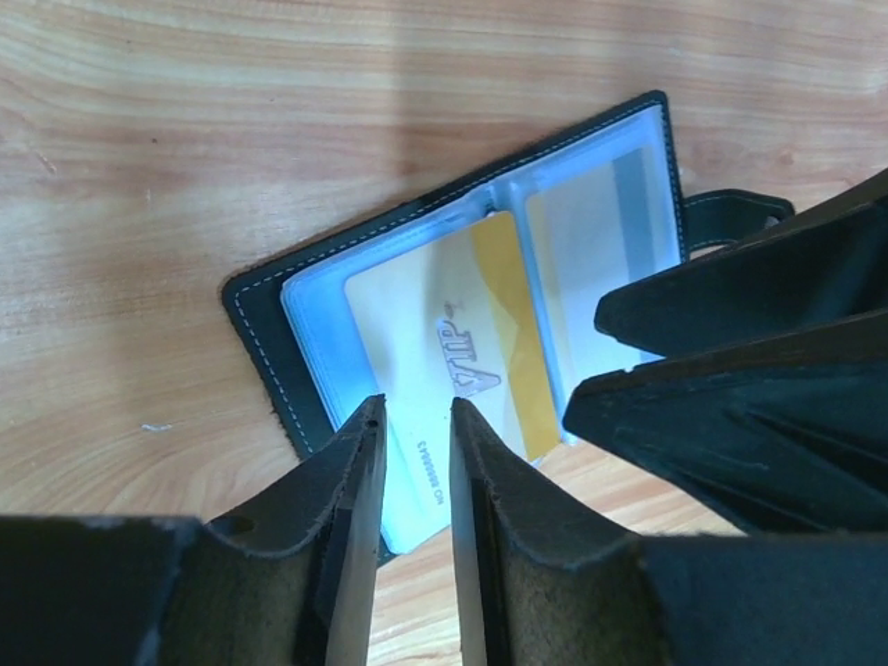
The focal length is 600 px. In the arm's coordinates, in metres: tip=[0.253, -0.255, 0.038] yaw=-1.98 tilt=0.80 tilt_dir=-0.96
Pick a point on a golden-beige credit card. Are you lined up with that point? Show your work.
Golden-beige credit card: pixel (441, 304)
Where the gripper would land if lowered vertically: (379, 385)
Error right in the picture ≈ 0.019 m
Error up in the picture ≈ 0.021 m
Picture right, in the arm's axes = (cos(yaw), sin(yaw)) = (cos(-1.98), sin(-1.98)) = (-0.398, -0.917)
Picture up, in the arm's axes = (-sin(yaw), cos(yaw)) = (0.917, -0.398)
Move = error right × picture right + error up × picture up = 0.019 × (-0.398, -0.917) + 0.021 × (0.917, -0.398) = (0.012, -0.026) m
Target = tip + move = (0.253, -0.255) + (0.012, -0.026) = (0.265, -0.281) m
Distance to move = √(0.012² + (-0.026)²) = 0.029 m
Lined up (within 0.02 m)? 0.029 ≥ 0.02, so no
